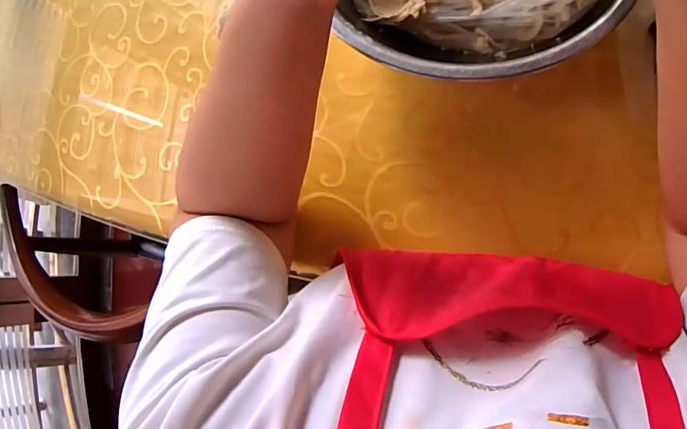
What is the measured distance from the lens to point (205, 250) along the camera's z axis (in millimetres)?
287

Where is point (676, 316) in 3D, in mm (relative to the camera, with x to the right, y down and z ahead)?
(197, 74, 232)

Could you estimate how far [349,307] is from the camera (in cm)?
26.2

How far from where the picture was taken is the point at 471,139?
36.2 cm

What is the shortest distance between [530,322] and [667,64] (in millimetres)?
178

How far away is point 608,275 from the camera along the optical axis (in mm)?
276

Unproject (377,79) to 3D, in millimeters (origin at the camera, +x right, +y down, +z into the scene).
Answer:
(27, -114, 389)

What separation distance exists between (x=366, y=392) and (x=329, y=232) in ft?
0.615

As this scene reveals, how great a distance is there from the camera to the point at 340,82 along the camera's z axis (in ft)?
1.314

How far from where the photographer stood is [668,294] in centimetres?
25.9

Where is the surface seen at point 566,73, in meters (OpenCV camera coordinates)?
(0.182, -0.116, 0.344)

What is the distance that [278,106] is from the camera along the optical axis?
0.258m

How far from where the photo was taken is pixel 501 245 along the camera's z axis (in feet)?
1.156

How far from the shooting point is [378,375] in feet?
0.745

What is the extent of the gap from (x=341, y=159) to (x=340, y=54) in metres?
0.096
